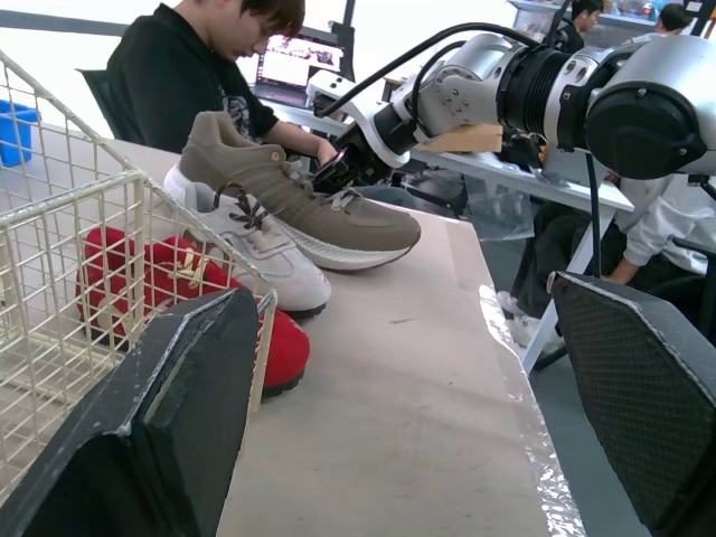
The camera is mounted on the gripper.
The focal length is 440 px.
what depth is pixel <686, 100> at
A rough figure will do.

around 10 inches

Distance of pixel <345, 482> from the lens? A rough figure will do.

around 10 inches

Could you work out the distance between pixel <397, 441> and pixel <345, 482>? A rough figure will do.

around 2 inches

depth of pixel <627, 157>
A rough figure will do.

around 11 inches

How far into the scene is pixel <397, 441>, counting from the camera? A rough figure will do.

around 11 inches

